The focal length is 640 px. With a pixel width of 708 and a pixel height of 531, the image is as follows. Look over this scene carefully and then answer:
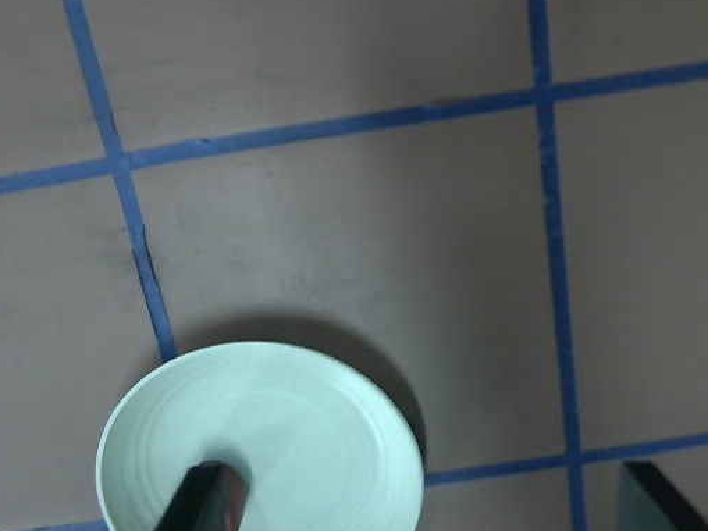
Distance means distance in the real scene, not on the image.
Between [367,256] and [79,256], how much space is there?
172 mm

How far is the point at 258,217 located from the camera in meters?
0.379

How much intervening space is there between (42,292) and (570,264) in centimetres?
32.0

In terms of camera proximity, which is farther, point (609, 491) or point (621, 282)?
point (609, 491)

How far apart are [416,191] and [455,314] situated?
3.21 inches

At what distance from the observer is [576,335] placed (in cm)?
39.9

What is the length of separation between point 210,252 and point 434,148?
5.74 inches

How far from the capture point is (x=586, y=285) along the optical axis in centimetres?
38.9

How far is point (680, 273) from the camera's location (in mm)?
385

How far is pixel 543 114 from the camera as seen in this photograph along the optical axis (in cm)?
35.8

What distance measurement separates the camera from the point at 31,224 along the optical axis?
1.253 feet

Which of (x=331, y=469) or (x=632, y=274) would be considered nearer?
(x=632, y=274)

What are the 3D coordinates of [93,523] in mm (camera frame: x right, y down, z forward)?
(-176, 175, 445)

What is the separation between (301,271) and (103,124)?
0.140 meters

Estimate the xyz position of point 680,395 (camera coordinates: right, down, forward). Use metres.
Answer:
(0.210, 0.083, 0.410)

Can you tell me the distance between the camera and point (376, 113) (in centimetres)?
35.9

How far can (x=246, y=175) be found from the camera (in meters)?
0.371

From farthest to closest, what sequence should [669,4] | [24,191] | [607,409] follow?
1. [607,409]
2. [24,191]
3. [669,4]

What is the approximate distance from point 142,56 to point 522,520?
0.380 meters

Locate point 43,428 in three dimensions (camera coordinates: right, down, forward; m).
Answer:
(-0.200, 0.106, 0.424)

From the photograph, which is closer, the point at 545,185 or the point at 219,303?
the point at 545,185

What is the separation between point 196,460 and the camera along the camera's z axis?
0.426m

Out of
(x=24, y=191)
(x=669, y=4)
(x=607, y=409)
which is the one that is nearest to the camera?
(x=669, y=4)
